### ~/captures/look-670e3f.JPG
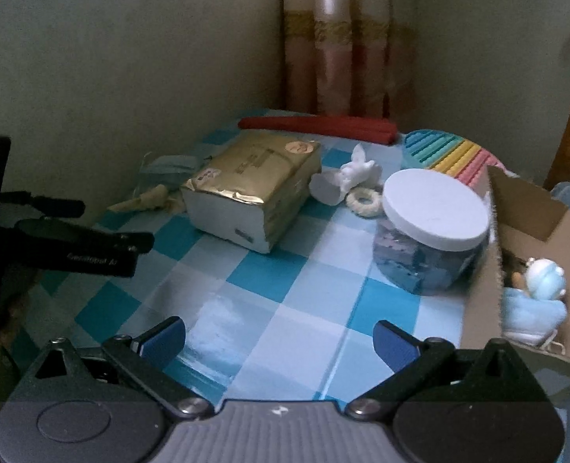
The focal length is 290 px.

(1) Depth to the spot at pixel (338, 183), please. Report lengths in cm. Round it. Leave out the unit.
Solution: 32
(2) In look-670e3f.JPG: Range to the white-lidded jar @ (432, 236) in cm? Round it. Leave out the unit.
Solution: 19
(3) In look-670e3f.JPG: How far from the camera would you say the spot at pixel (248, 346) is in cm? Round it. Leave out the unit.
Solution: 20
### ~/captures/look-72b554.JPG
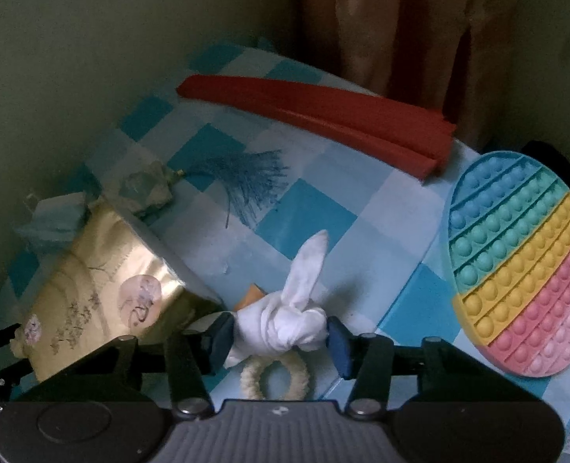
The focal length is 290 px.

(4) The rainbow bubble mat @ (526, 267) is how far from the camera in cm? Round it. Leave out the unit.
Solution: 17
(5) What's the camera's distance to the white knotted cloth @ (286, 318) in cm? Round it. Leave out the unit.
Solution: 13
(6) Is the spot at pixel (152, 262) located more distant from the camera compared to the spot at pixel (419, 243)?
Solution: No
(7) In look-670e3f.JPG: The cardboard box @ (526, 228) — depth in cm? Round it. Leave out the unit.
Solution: 27
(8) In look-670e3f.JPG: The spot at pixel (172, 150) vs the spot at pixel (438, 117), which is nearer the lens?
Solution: spot at pixel (172, 150)
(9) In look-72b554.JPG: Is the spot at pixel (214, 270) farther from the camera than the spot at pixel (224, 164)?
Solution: No
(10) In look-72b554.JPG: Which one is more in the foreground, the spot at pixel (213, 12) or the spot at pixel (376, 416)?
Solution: spot at pixel (376, 416)
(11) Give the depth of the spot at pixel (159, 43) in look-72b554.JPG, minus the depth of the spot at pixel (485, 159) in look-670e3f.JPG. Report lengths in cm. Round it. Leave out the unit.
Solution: -15
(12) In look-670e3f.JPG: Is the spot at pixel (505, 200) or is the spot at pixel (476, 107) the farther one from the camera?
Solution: spot at pixel (476, 107)
